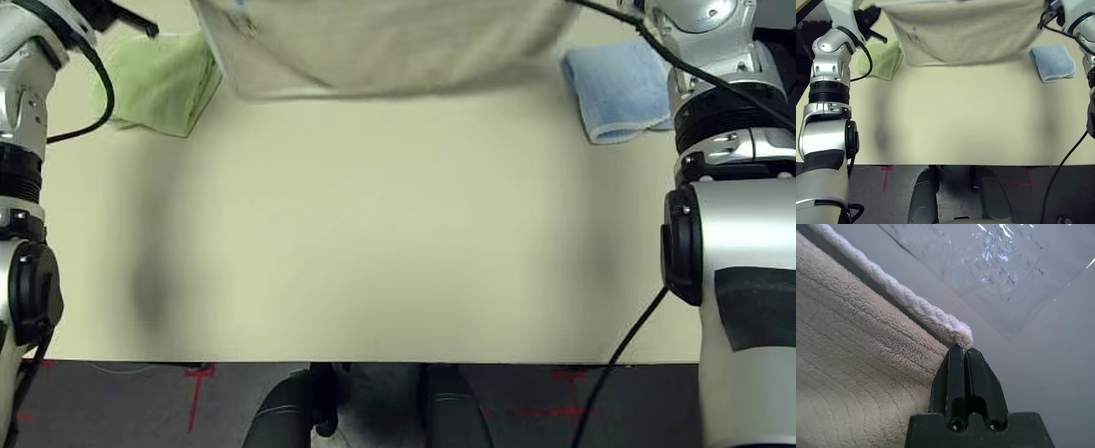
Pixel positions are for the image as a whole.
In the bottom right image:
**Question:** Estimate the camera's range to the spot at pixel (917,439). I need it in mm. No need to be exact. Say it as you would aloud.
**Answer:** Fifty-eight millimetres.

